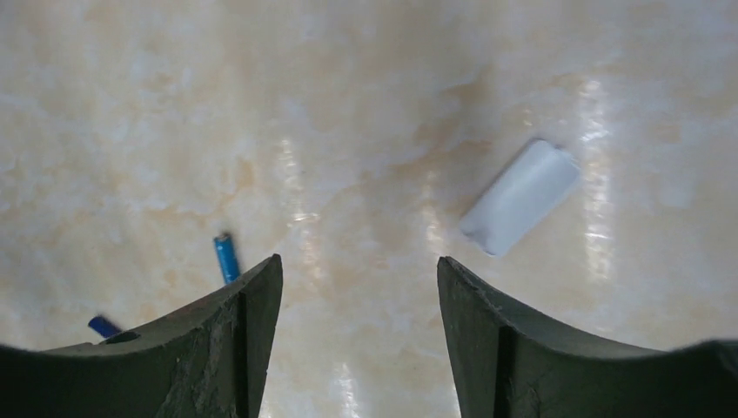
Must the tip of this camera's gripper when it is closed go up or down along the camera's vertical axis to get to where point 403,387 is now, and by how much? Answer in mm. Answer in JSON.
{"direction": "down", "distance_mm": 93}

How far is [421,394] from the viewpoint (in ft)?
0.788

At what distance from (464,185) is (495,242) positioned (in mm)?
34

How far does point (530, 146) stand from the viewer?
17.6cm

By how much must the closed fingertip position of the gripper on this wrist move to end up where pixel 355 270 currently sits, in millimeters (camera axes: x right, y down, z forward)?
(-4, 15, 78)

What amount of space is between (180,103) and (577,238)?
236 millimetres

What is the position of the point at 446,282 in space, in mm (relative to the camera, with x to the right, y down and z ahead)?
(27, 25, 134)

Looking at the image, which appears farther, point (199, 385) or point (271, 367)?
point (271, 367)

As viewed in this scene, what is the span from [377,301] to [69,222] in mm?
256

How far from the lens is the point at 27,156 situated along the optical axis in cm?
28.7

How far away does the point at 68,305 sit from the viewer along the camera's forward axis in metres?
0.330

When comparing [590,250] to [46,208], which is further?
[46,208]

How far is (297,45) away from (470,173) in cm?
11.2

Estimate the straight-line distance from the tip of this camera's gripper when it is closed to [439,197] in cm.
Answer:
6.9

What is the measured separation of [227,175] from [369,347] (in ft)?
0.462

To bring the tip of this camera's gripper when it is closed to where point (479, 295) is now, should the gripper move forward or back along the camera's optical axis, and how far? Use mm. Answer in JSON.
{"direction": "back", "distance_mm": 48}

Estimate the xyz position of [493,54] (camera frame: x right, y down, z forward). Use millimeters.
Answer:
(56, -71, 169)

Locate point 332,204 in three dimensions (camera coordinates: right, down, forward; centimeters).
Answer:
(-2.1, -0.4, 21.8)

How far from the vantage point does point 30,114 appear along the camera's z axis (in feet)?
0.892

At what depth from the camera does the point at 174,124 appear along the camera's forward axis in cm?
23.5

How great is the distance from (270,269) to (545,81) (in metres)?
0.142

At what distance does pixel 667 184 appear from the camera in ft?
0.538

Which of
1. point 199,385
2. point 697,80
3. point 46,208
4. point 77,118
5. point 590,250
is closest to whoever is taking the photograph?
point 199,385

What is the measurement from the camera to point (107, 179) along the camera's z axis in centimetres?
26.8

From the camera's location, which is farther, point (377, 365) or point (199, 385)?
point (377, 365)

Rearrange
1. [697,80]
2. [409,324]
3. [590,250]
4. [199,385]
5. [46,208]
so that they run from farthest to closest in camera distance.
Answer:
[46,208] → [409,324] → [590,250] → [697,80] → [199,385]

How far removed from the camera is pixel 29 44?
251 mm
